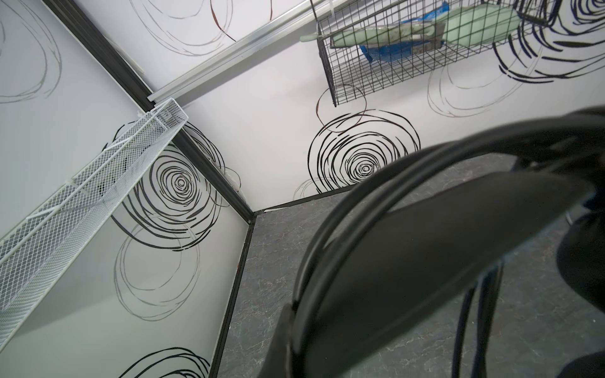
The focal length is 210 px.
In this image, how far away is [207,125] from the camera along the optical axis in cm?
58.7

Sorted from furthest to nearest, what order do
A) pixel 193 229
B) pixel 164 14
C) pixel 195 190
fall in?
pixel 195 190 → pixel 193 229 → pixel 164 14

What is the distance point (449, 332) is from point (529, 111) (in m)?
0.51

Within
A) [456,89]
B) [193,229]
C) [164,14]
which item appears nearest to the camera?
[164,14]

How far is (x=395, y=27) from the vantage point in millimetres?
255

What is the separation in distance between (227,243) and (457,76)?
72.1 centimetres

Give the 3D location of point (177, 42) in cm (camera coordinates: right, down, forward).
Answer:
(-26.2, -29.9, 44.9)

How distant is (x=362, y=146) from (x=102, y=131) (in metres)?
0.59

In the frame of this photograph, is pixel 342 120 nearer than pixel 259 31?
No

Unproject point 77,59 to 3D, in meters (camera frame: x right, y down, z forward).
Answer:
(-0.433, -0.242, 0.409)

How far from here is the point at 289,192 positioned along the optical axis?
0.72m

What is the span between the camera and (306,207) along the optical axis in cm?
65.7

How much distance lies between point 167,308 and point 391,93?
67.7 centimetres

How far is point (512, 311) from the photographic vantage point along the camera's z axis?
323 mm

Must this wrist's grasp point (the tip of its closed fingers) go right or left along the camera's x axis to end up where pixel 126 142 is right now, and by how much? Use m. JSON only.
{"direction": "left", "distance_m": 0.294}

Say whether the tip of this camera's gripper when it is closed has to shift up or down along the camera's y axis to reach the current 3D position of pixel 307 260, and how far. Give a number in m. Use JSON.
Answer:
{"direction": "up", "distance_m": 0.027}

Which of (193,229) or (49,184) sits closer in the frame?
(49,184)

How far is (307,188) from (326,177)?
0.08 metres

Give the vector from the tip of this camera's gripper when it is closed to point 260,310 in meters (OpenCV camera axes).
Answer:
(-0.094, 0.211, 0.406)

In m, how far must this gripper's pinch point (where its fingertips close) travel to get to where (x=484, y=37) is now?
0.36

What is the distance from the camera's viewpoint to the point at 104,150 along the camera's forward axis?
38.4 centimetres

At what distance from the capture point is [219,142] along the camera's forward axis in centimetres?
62.3

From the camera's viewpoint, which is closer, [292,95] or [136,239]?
[136,239]

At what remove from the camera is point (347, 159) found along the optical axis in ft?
2.04

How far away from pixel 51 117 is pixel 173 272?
344 millimetres

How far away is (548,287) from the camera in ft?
1.06

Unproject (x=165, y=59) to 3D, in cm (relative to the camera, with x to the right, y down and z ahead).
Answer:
(-30.3, -28.0, 47.3)
